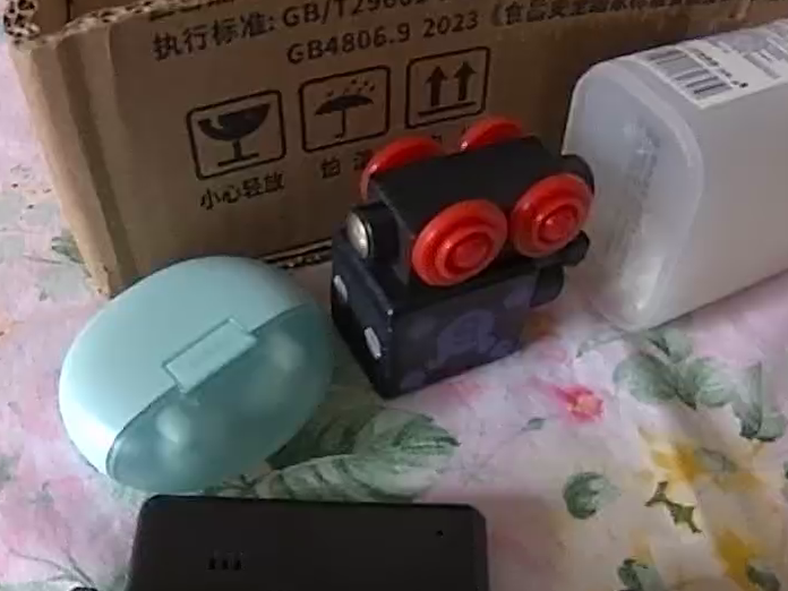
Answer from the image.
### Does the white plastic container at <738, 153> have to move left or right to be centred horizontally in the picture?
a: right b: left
b: left

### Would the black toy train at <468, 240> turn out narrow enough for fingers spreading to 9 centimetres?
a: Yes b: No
a: Yes

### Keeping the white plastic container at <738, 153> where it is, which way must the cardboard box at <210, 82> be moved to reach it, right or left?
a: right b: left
a: right

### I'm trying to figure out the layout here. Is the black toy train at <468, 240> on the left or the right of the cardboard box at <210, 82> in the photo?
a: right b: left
a: right

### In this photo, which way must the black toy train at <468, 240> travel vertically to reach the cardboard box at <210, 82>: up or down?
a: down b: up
b: up

